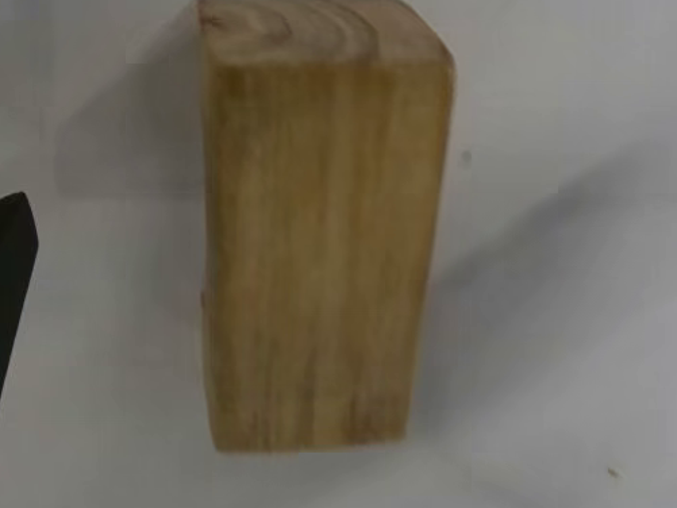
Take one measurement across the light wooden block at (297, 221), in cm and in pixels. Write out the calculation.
Real span ~ 2.9 cm
Edge pixels: (207, 223), (435, 218)
Apparent span = sqrt((435 - 207)**2 + (223 - 218)**2) = 228 px
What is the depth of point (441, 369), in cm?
16.6
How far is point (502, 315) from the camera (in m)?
0.162
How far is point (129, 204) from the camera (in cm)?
13.9
